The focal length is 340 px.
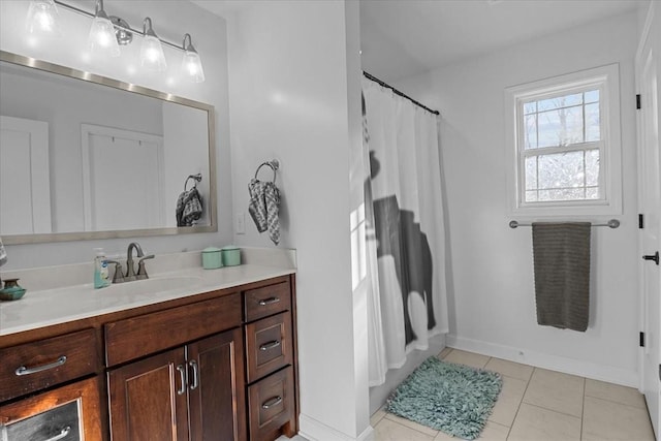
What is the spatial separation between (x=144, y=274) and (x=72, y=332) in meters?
0.68

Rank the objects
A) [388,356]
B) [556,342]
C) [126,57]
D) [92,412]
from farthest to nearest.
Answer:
[556,342] → [388,356] → [126,57] → [92,412]

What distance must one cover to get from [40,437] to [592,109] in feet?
11.3

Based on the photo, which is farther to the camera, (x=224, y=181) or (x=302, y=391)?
(x=224, y=181)

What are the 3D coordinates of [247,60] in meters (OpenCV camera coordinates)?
(-0.52, -1.00, 2.14)

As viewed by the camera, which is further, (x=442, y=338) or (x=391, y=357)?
(x=442, y=338)

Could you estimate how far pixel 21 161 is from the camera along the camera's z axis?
4.85 feet

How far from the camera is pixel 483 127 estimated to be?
2.84 m

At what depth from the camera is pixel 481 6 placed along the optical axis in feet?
7.11

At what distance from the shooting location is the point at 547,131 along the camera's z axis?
8.70 feet

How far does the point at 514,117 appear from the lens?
2719mm

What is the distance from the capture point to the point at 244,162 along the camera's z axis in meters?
2.20

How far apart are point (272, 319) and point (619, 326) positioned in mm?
2375

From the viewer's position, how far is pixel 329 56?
1.73m

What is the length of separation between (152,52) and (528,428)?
287 cm

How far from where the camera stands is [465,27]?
2395mm

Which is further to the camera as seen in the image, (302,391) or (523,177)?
(523,177)

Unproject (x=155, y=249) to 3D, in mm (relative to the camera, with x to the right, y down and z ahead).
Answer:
(-985, 163, 1924)

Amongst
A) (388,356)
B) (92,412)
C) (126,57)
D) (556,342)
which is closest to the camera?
(92,412)

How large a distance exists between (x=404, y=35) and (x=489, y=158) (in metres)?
1.19

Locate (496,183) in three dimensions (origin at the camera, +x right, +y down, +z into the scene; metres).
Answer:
(1.36, -0.31, 2.81)

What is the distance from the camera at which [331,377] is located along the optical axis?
1777 millimetres

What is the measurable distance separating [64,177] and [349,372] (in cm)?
166
